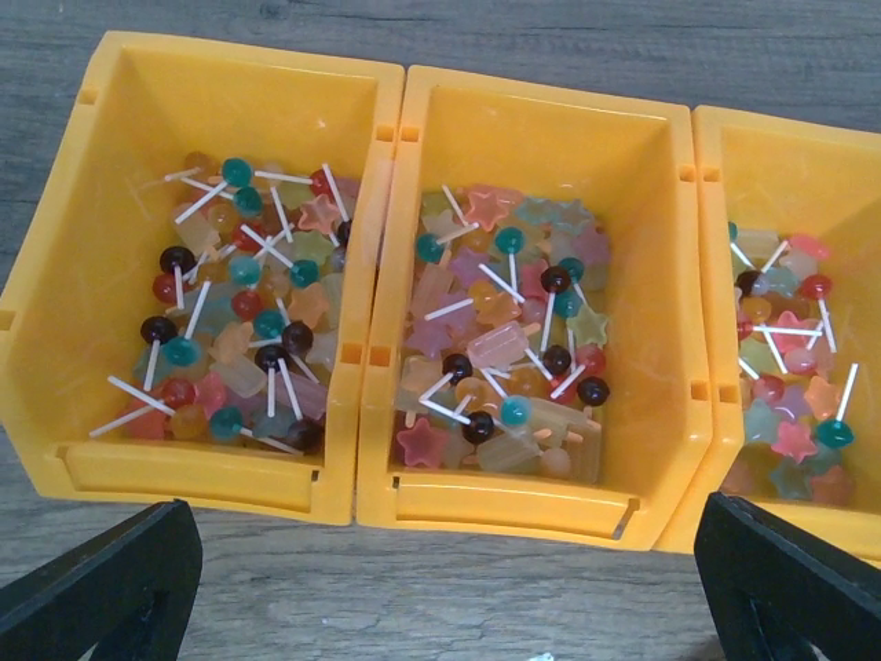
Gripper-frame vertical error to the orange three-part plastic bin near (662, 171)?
40 millimeters up

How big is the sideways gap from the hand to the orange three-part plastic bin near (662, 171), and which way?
89 millimeters right

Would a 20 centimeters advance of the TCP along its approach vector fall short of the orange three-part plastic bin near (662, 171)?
no

